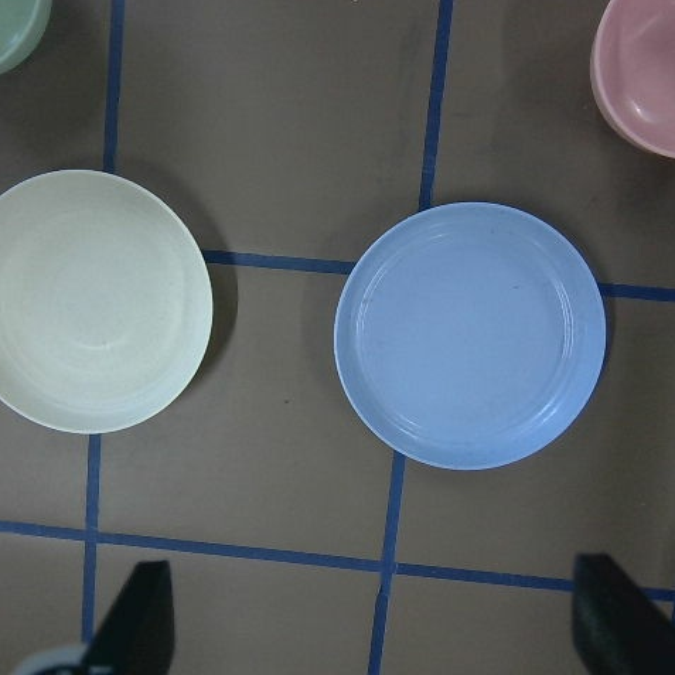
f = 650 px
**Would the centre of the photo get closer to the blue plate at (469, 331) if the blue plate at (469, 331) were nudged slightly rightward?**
no

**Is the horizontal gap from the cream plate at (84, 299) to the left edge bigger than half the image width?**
no

